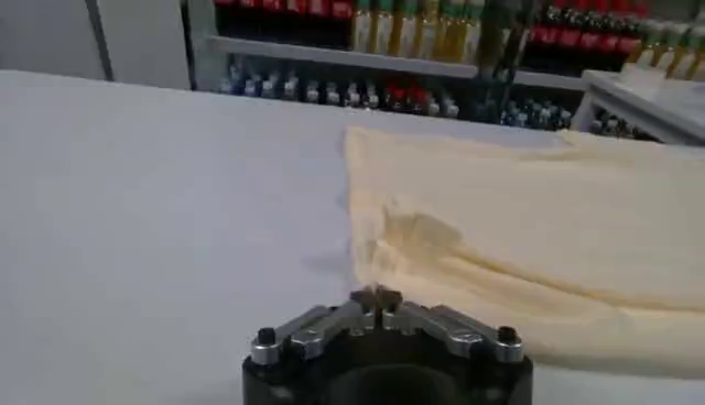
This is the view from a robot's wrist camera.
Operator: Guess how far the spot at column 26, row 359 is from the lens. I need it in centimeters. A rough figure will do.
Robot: It's 18 centimeters away.
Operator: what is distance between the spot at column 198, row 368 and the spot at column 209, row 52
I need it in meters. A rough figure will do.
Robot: Best guess: 1.20 meters.
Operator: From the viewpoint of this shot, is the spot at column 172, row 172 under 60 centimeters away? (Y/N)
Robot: Y
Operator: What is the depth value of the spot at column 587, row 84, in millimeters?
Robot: That's 1057 millimeters.
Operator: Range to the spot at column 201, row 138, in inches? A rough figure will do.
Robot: Somewhere near 16 inches.
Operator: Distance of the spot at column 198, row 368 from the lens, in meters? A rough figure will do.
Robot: Around 0.18 meters.
